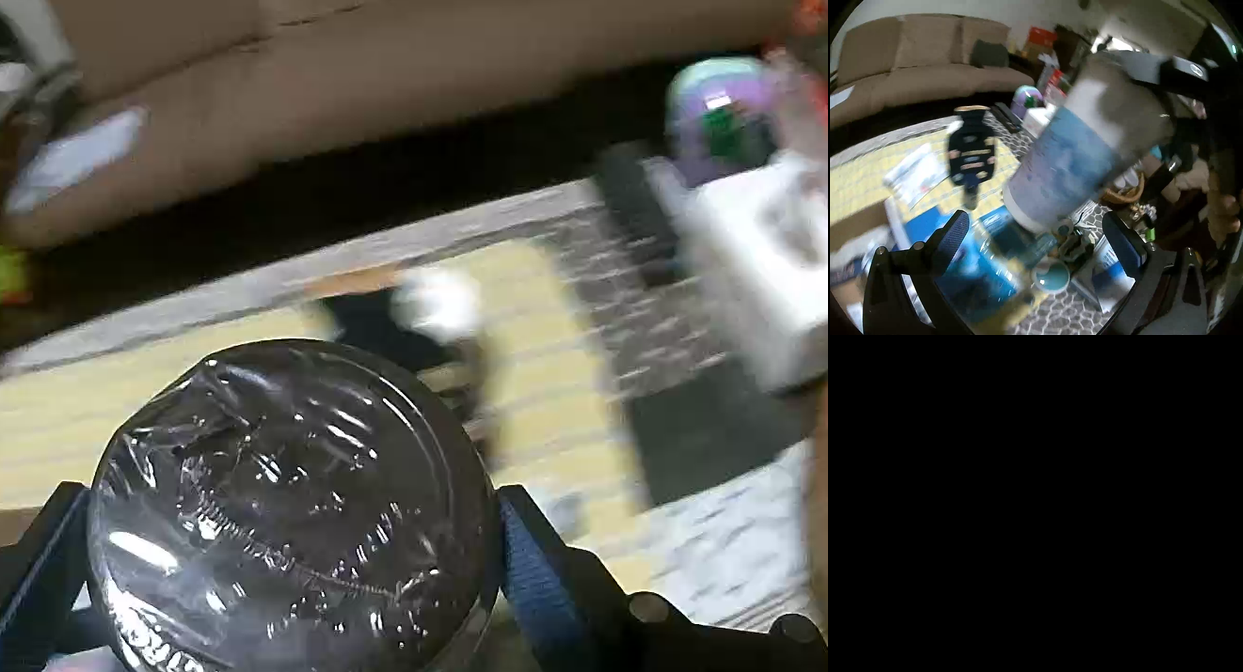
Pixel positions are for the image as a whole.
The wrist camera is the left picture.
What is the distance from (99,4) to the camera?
123.5 centimetres

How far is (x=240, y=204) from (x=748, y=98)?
92.6 cm

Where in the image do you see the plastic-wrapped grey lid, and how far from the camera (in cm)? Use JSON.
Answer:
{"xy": [295, 514], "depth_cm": 10.2}

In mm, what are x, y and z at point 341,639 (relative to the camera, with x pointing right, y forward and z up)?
(-10, 89, -51)

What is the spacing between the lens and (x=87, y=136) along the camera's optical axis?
1163 mm

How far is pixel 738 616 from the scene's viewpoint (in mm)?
319

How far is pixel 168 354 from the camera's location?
1.999ft

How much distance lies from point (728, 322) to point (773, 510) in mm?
171

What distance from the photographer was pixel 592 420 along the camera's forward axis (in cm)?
44.5

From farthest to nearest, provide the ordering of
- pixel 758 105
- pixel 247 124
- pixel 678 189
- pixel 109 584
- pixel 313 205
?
pixel 313 205 → pixel 247 124 → pixel 678 189 → pixel 758 105 → pixel 109 584

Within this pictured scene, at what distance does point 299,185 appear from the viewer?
1083 mm

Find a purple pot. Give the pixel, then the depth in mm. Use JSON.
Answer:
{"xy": [715, 102], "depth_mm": 496}

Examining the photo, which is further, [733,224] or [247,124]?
[247,124]

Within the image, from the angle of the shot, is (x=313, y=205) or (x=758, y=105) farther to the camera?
(x=313, y=205)

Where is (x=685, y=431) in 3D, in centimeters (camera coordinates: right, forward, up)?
(21.8, 42.0, -7.4)

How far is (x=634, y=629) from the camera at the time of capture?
76 mm

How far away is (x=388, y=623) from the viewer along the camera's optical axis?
9.1 centimetres

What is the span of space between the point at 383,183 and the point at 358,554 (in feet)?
3.457

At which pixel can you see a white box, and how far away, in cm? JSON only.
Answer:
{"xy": [776, 260], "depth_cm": 38.6}

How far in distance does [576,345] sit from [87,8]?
156.3 cm
